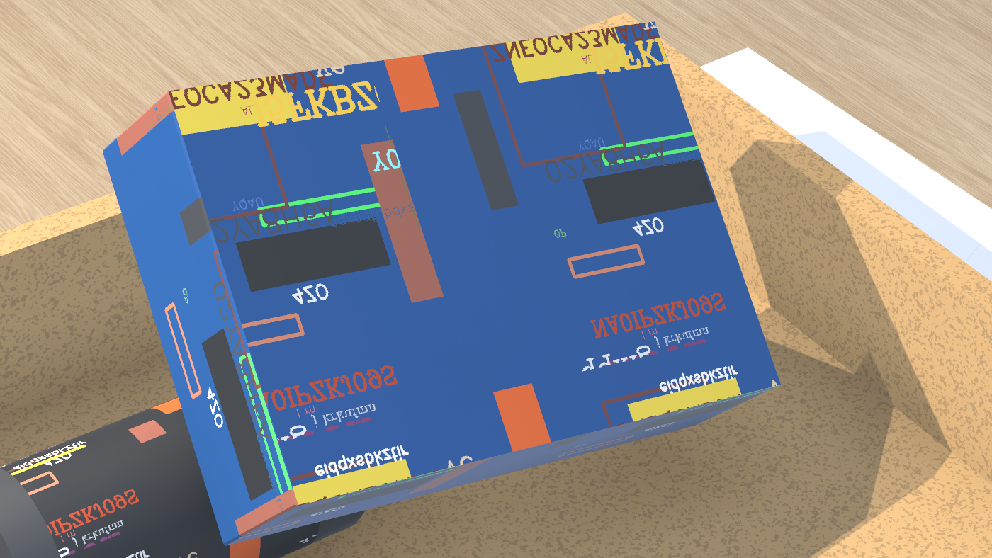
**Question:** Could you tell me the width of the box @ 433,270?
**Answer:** 15.0cm

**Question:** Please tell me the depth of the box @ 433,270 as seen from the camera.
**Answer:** 91.2cm

